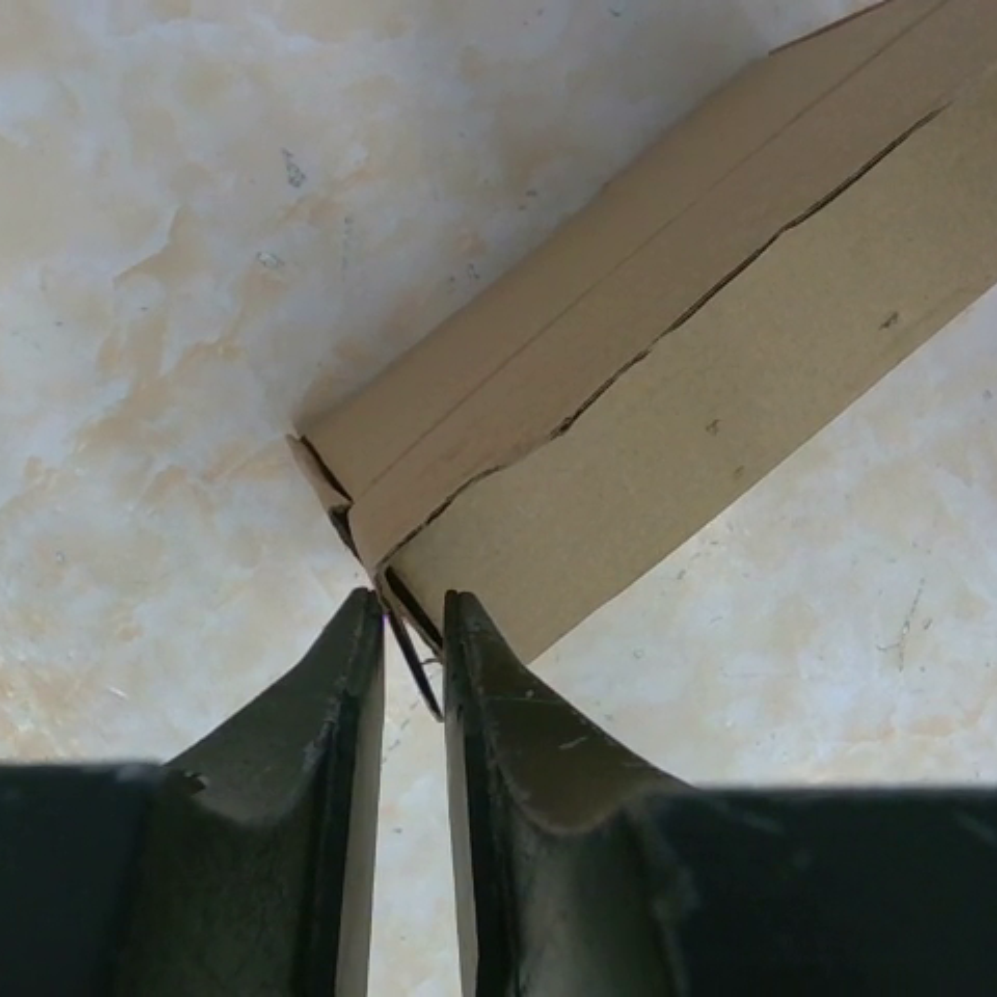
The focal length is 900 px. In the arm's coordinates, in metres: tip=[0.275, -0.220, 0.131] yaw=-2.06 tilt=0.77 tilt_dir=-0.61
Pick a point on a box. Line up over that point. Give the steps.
Box: pixel (885, 165)
Spot straight below the gripper: (399, 588)
Offset right in the image ~ 0.093 m
Offset up in the image ~ 0.081 m
Image right, in the arm's axes = (cos(yaw), sin(yaw)) = (cos(-2.06), sin(-2.06)) = (-0.470, -0.883)
Image up, in the arm's axes = (-sin(yaw), cos(yaw)) = (0.883, -0.470)
Move = offset right * image right + offset up * image up = 0.093 * (-0.470, -0.883) + 0.081 * (0.883, -0.470) = (0.028, -0.120) m
Goal = tip + move = (0.275, -0.220) + (0.028, -0.120) = (0.303, -0.340) m
Length of the move = sqrt(0.028**2 + (-0.120)**2) = 0.123 m
Already lined up (within 0.02 m)? 0.123 >= 0.02, so no
